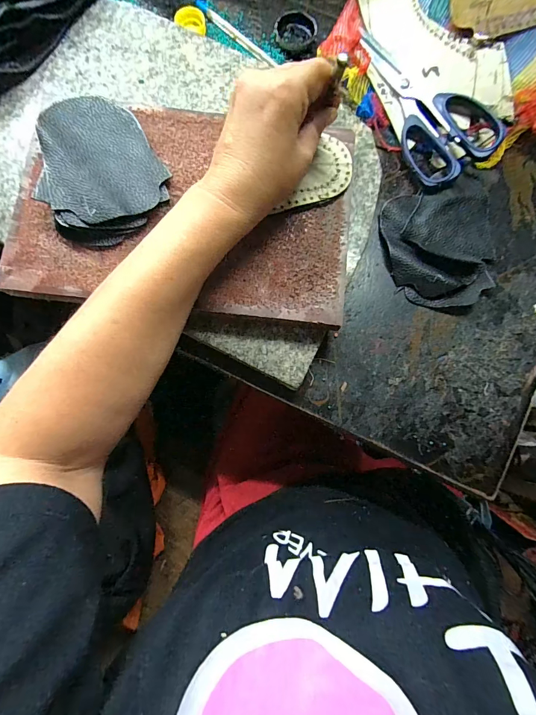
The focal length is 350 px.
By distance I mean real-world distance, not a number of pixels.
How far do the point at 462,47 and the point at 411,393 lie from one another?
0.335 meters

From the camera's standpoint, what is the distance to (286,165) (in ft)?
0.773

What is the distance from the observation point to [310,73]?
0.221 metres

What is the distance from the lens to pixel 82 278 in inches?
11.04

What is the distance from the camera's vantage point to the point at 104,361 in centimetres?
21.5

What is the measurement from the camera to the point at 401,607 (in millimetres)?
221

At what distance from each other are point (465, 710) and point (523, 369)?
259mm

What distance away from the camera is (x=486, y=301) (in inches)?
12.83

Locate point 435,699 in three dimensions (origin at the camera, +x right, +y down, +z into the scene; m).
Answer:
(0.083, 0.169, 0.171)

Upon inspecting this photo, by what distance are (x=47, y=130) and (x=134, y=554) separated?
46.7cm

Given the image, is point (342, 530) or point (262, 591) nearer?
point (262, 591)

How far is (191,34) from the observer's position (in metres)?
0.343

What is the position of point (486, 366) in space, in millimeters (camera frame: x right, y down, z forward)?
(201, 8, 317)

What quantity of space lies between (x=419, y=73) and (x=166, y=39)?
25.3 cm

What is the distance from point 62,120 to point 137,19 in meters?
0.161

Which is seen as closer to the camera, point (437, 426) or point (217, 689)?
point (217, 689)

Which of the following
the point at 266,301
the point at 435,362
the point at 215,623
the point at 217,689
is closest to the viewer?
the point at 217,689

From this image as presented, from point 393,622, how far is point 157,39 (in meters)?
0.528

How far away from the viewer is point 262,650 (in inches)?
7.73

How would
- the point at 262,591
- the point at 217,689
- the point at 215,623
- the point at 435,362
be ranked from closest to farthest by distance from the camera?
the point at 217,689, the point at 215,623, the point at 262,591, the point at 435,362

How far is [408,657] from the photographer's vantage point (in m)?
0.191

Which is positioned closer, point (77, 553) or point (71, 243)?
point (77, 553)

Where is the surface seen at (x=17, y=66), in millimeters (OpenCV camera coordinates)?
(-236, -273, 324)
